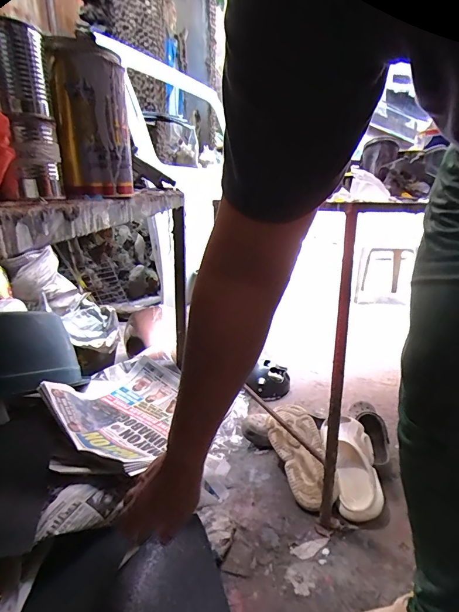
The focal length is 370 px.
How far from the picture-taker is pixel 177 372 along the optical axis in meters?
0.942

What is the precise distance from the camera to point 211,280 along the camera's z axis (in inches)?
14.58

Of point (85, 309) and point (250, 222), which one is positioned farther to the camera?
point (85, 309)

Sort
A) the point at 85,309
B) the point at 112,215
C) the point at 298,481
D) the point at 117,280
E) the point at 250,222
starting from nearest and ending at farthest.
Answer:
the point at 250,222, the point at 112,215, the point at 298,481, the point at 85,309, the point at 117,280

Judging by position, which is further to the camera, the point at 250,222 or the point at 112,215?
the point at 112,215

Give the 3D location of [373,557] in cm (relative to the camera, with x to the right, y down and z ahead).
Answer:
(30.2, 53.0, 78.1)

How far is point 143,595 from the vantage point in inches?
19.87

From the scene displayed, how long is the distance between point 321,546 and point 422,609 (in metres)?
0.255

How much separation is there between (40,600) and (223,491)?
308 mm

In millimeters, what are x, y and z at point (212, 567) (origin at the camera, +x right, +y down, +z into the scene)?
(-29, 440, 624)

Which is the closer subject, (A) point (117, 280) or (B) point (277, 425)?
(B) point (277, 425)

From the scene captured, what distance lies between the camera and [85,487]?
0.594 meters

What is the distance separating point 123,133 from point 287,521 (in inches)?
34.69

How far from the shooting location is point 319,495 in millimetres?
894

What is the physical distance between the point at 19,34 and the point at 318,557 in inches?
37.87

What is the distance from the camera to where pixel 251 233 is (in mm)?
351

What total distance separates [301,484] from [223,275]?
75.1 centimetres

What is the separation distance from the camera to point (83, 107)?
374 mm

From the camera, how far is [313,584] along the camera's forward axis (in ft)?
2.401

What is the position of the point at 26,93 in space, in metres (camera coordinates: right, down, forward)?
(-0.173, -0.181, 0.316)

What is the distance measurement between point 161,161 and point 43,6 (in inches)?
41.75

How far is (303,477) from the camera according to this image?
93.0 centimetres

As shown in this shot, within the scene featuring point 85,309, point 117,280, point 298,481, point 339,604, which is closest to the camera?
point 339,604
